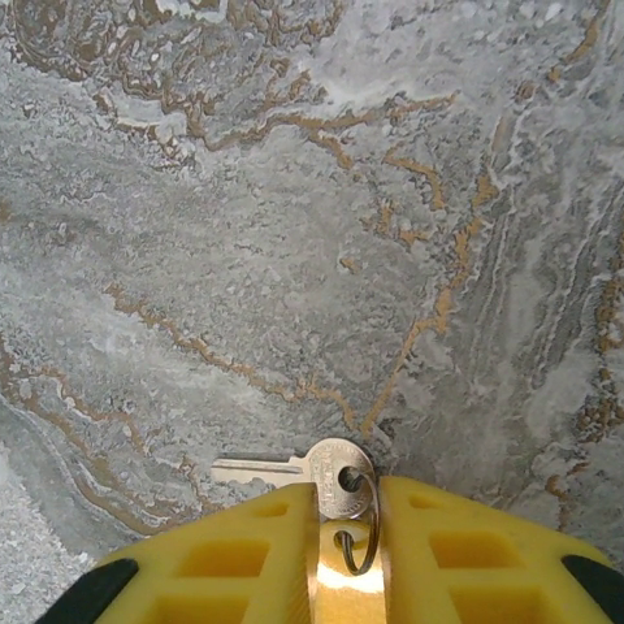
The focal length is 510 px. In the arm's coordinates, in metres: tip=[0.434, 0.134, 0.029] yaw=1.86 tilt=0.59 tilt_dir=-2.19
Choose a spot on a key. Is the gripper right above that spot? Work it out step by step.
Key: pixel (326, 460)
Spot straight below the gripper: (368, 487)
Gap right in the image ≈ -0.009 m
Gap up in the image ≈ 0.005 m
Image right, in the arm's axes = (cos(yaw), sin(yaw)) = (cos(1.86), sin(1.86)) = (-0.285, 0.958)
Image up, in the arm's axes = (-sin(yaw), cos(yaw)) = (-0.958, -0.285)
Move = gap right × image right + gap up × image up = -0.009 × (-0.285, 0.958) + 0.005 × (-0.958, -0.285) = (-0.002, -0.010) m
New position = tip + move = (0.434, 0.134) + (-0.002, -0.010) = (0.432, 0.124) m
Length of the move = √((-0.002)² + (-0.010)²) = 0.010 m
Lined up (within 0.02 m)? 0.010 < 0.02, so yes
